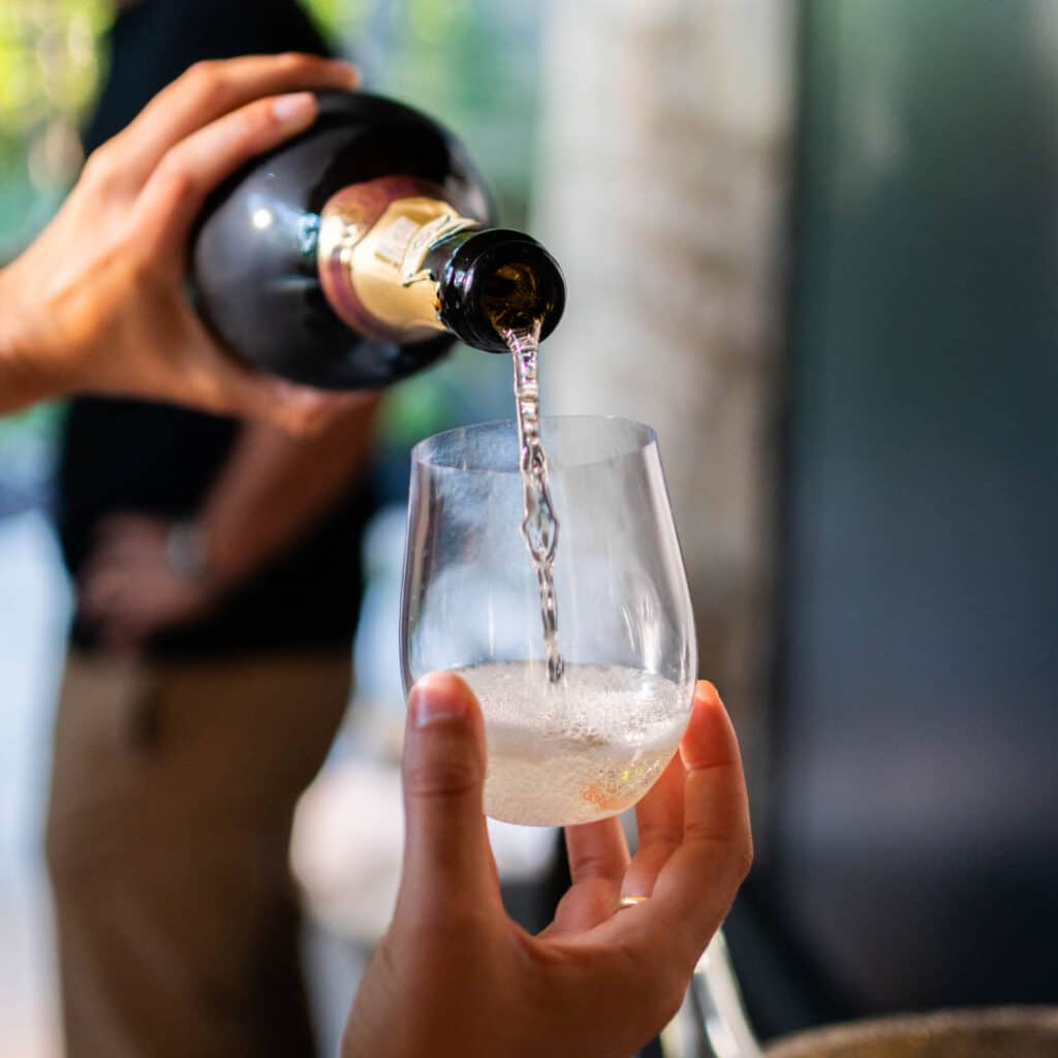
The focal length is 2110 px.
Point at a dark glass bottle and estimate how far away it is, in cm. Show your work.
Location: (363, 251)
Edge pixels: (194, 248), (554, 260)
Size in the image = sqrt((554 - 194)^2 + (260 - 248)^2) = 360 px
Physical size: about 12.5 cm
Distance = focal length * physical size / size in the image = 2110 * 12.5 / 360 = 73.3 cm
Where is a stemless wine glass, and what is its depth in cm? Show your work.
Location: (595, 601)
Edge pixels: (512, 424), (598, 817)
Size in the image = sqrt((598 - 512)^2 + (817 - 424)^2) = 402 px
Physical size: about 11.9 cm
Distance = focal length * physical size / size in the image = 2110 * 11.9 / 402 = 62.5 cm
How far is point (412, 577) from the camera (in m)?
0.65
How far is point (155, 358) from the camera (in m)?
0.79
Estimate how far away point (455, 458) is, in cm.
63.3
